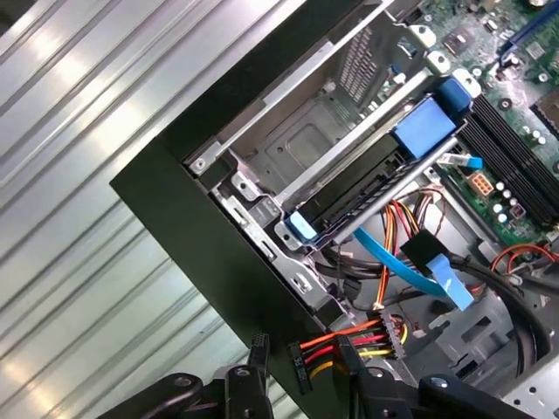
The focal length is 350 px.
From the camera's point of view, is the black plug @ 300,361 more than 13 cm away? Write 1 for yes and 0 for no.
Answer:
1
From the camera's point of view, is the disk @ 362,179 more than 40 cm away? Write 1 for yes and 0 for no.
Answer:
0
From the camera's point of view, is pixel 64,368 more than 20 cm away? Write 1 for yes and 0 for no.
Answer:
1
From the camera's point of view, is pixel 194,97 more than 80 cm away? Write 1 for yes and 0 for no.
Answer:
0
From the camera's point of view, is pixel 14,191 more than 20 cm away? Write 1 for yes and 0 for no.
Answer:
1
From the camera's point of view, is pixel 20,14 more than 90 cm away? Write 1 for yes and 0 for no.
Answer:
0
